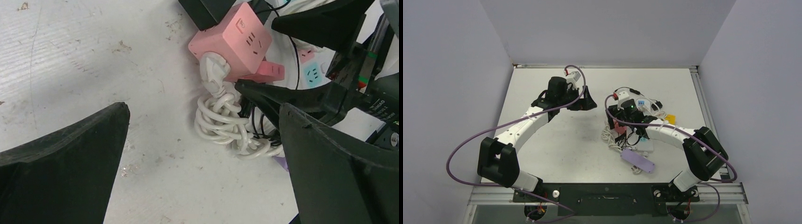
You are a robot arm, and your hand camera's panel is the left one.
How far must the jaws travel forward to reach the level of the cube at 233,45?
11.6 centimeters
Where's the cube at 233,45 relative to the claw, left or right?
right
